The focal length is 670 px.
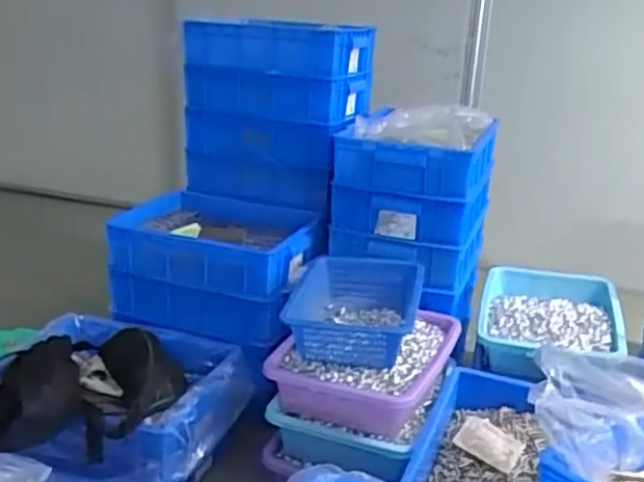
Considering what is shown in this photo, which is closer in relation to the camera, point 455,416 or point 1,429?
point 1,429

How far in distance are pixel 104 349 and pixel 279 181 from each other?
1.785 feet

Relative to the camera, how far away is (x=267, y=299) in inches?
53.22

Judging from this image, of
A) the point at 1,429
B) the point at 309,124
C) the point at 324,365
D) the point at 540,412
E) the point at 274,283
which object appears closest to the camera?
the point at 540,412

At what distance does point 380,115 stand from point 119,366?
84.6 centimetres

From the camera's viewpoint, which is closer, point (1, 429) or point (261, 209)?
point (1, 429)

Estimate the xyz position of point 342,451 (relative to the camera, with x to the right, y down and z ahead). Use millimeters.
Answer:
(35, 368, 1165)

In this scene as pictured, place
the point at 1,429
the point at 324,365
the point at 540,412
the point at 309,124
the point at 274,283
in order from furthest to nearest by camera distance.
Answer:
the point at 309,124
the point at 274,283
the point at 324,365
the point at 1,429
the point at 540,412

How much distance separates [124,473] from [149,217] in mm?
640

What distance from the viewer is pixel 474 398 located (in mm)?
1310

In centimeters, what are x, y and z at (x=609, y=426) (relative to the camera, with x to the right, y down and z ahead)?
(40.8, 26.3, 94.7)

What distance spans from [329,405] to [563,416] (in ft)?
1.388

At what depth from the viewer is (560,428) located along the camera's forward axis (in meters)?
0.898

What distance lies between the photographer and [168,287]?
1.441 m

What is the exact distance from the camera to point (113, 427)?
1.133 metres

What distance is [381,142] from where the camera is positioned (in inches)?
53.87

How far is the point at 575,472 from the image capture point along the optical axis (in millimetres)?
889

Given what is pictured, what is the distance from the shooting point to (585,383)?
1086mm

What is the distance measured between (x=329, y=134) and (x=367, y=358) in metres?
0.557

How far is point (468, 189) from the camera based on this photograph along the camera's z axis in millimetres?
1313

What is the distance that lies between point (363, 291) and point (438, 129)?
387 mm

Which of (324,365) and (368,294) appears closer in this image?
(324,365)

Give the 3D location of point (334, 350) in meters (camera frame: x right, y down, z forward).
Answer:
(0.023, 0.194, 1.178)
